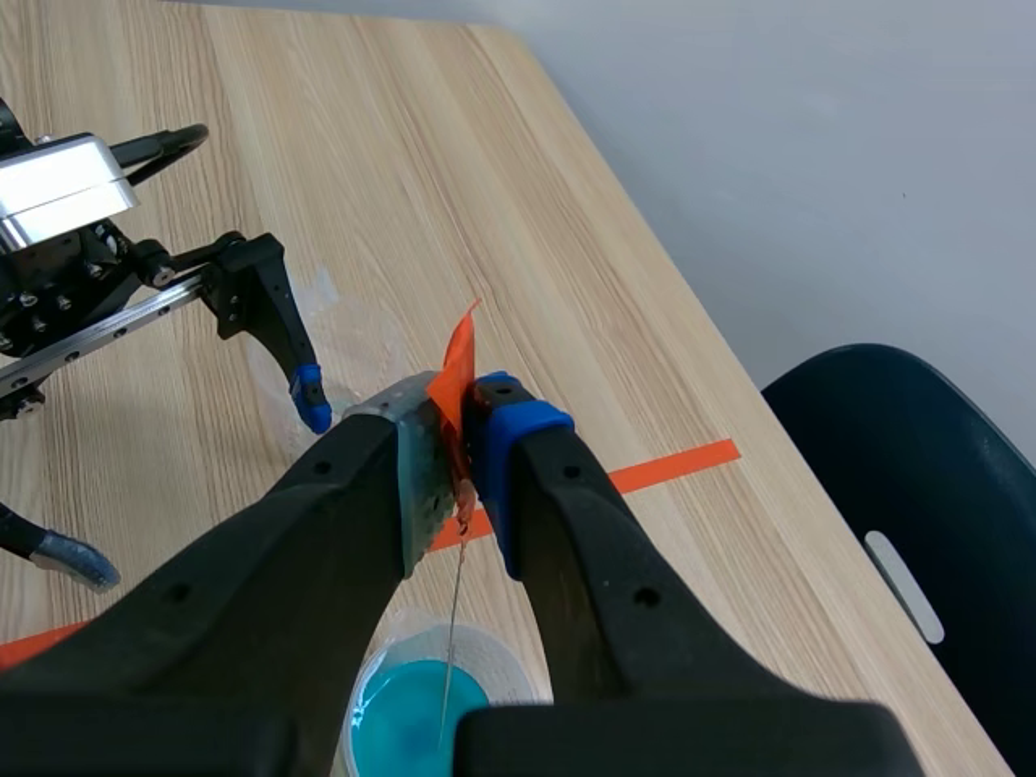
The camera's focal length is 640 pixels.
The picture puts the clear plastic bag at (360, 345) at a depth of 50.8 centimetres.
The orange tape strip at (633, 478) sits 51.3 centimetres from the camera.
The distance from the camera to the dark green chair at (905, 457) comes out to 57.7 centimetres.
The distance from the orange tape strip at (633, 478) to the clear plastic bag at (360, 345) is 24.4 centimetres.
